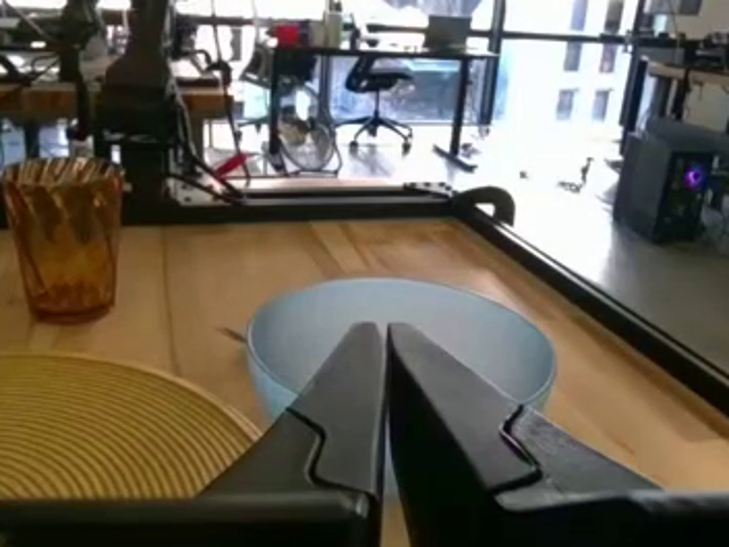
How far is pixel (346,50) from where the picture was taken? I need it in cm. Leave out the unit. -> 385.2
Measured from the camera, is pixel (471,27) farther than pixel (100,301)? -> yes
So which is further, pixel (278,289) or pixel (585,473)? -> pixel (278,289)
How far away does pixel (359,394) sit from the point where this was shot? I need it in cm. Leave out the unit. -> 8.0
At what distance from the camera does pixel (663,220) appear? I need it in cm. Leave out the unit. -> 326.2
How far is pixel (663,220) away from pixel (471,27)? I need it in cm. Leave out the unit. -> 185.7
